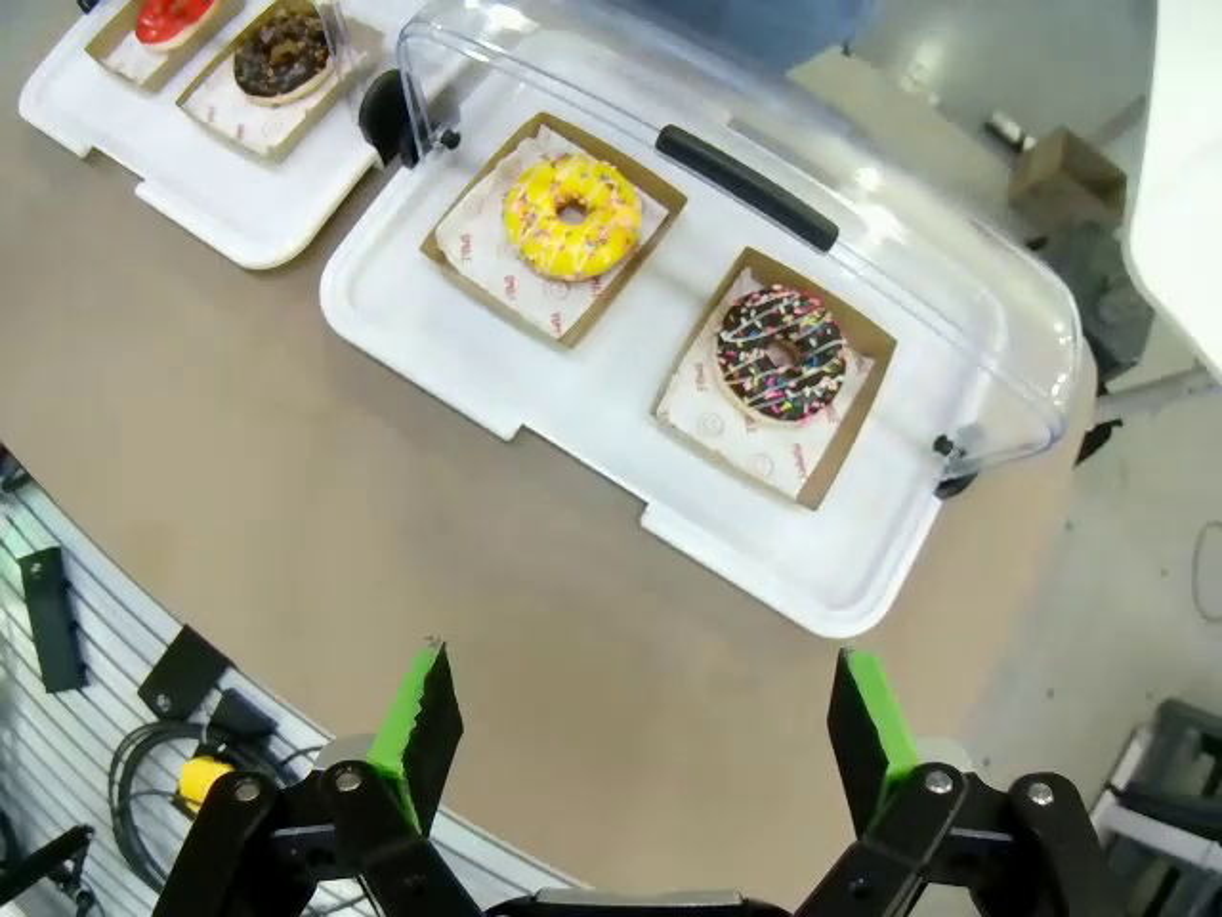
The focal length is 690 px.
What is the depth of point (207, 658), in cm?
55.4
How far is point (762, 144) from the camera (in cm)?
30.4
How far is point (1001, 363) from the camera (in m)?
0.304
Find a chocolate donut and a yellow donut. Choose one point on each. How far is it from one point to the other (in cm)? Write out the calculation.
Chocolate donut: at (778, 344), depth ~ 45.9 cm
Yellow donut: at (562, 249), depth ~ 44.6 cm
Offset in the image plane ~ 16.0 cm
Depth offset = 45.9 - 44.6 = 1.3 cm
Total distance = sqrt(offset in the image plane**2 + depth offset**2) = sqrt(16.0**2 + 1.3**2) = 16.1 cm
